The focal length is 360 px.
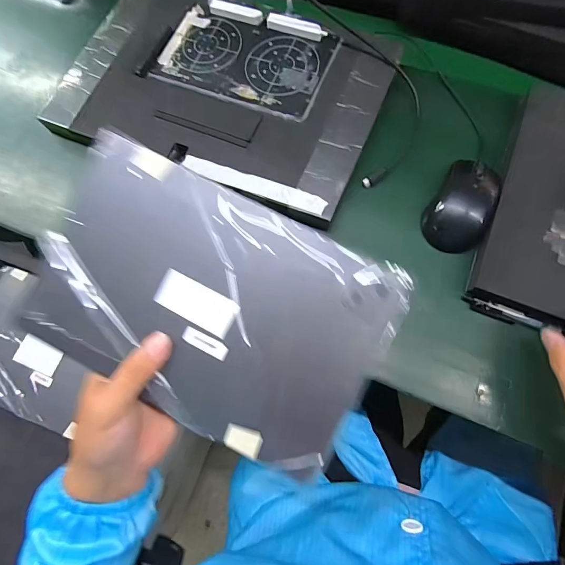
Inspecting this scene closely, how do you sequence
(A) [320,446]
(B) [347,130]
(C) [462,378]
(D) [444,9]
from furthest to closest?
(D) [444,9]
(B) [347,130]
(C) [462,378]
(A) [320,446]

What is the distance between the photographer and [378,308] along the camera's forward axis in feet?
0.850

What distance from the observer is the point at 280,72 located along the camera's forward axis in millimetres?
417

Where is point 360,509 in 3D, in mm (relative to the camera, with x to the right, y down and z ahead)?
(79, 229, 373)

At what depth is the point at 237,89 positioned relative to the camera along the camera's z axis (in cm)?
41.6

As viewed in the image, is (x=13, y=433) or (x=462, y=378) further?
(x=13, y=433)

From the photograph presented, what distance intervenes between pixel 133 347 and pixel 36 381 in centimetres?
29.2

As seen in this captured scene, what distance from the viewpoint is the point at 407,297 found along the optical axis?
26.2cm

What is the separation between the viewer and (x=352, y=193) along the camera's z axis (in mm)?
401

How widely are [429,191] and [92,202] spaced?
1.131 ft

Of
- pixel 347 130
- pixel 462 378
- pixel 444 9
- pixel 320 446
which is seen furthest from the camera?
pixel 444 9

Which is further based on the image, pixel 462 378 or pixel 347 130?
pixel 347 130

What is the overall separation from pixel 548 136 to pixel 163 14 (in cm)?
48.7

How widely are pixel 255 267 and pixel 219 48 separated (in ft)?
1.098

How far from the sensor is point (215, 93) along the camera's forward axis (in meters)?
0.417

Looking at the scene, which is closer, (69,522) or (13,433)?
(69,522)

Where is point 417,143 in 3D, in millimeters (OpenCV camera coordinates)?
(159, -164, 413)

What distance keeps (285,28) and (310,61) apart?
2.28 inches

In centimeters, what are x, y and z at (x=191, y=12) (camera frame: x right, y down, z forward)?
(-11.9, -35.3, 44.9)

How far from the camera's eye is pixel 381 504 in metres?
0.382

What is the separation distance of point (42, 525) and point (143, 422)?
102 mm

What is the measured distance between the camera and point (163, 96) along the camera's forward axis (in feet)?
1.375

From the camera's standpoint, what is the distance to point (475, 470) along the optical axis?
0.504 meters
